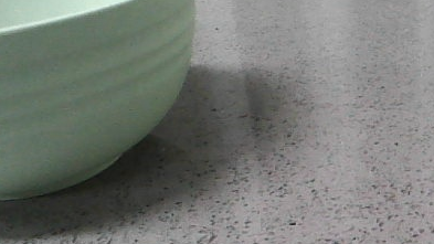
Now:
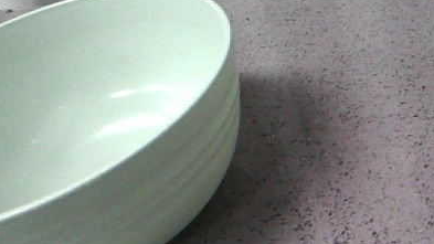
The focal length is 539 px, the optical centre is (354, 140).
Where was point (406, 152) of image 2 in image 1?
[358, 132]
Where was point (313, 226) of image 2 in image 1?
[248, 182]
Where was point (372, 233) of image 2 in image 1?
[312, 190]
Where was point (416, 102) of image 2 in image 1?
[374, 97]
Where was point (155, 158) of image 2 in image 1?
[87, 38]
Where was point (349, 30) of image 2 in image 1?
[316, 43]
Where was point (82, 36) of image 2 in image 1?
out of view
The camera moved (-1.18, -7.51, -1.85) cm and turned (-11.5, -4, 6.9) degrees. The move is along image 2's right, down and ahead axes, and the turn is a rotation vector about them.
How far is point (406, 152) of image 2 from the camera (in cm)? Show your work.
Same point in image 1: (358, 132)
Lens distortion: small
With the camera's turn undone = (358, 132) rotated by (11.5, 4, -6.9) degrees = (389, 19)
Shift in y = 19 - 152 = -133 px
Pixels from centre = 19 - 140 = -121 px
Depth = (focal length · move down - pixels from centre · move ahead) / shift = (539 · (-7.51) - (-121) · (-1.85)) / (-133) = (-4047.89 - 223.85) / (-133) = -4271.74 / (-133) = 32.1 cm
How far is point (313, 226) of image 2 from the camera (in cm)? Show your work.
Same point in image 1: (248, 182)
Lens distortion: small
With the camera's turn undone = (248, 182) rotated by (11.5, 4, -6.9) degrees = (286, 84)
Shift in y = 84 - 226 = -142 px
Pixels from centre = 84 - 140 = -56 px
Depth = (focal length · move down - pixels from centre · move ahead) / shift = (539 · (-7.51) - (-56) · (-1.85)) / (-142) = (-4047.89 - 103.6) / (-142) = -4151.49 / (-142) = 29.2 cm
